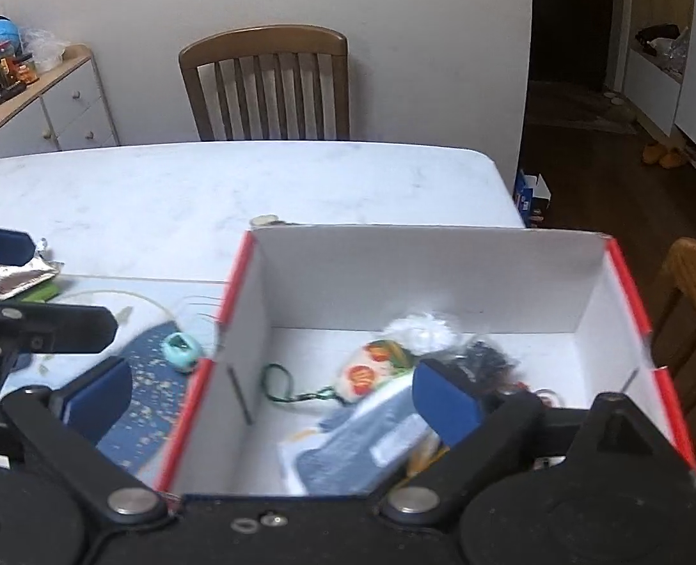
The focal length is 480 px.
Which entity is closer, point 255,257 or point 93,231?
point 255,257

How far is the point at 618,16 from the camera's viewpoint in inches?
89.12

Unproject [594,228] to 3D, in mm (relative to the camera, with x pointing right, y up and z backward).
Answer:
(986, 196, -1704)

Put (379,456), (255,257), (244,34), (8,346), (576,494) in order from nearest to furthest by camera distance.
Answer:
1. (576,494)
2. (8,346)
3. (379,456)
4. (255,257)
5. (244,34)

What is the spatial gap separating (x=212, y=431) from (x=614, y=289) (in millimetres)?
290

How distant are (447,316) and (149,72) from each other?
1259 mm

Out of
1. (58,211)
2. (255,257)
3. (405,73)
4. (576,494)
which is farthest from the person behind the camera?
(405,73)

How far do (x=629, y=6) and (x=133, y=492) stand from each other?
10.506ft

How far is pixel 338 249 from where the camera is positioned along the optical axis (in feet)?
1.161

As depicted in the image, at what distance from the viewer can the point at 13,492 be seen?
0.157 feet

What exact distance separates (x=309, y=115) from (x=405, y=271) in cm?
103.5

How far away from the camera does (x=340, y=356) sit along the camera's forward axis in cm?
39.1

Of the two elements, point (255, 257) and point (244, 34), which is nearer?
point (255, 257)

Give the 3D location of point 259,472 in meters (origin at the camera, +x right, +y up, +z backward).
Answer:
(-0.059, -0.135, -0.316)

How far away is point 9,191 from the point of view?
2.071 feet

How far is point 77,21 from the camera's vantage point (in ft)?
3.604

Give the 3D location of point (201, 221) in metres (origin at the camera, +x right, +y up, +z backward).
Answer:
(-0.171, 0.072, -0.539)

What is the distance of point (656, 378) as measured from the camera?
24.1cm

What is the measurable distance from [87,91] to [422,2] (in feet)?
3.282

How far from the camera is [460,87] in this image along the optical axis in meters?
1.263

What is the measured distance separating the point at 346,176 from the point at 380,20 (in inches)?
31.05

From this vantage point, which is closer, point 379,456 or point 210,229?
point 379,456

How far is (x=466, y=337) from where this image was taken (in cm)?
39.9
